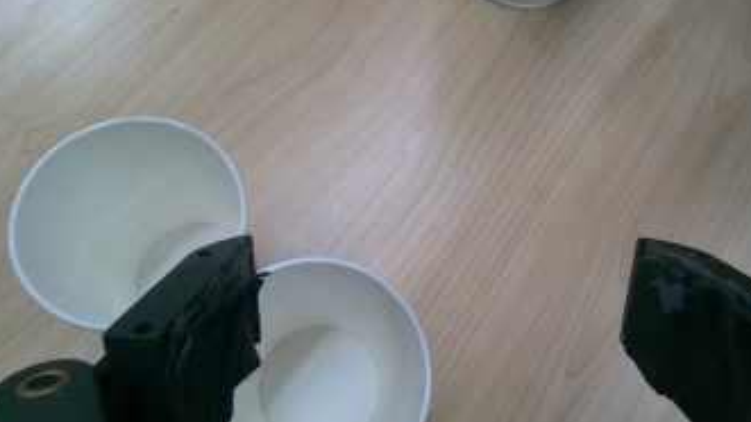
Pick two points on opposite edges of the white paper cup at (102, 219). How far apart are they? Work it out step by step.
Physical size ~ 7.0 cm
Opposite edges: (20, 277), (215, 143)
Size in the image = sqrt((215 - 20)**2 + (277 - 143)**2) = 237 px
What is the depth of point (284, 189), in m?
0.25
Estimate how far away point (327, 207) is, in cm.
24.7
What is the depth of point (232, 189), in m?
0.17
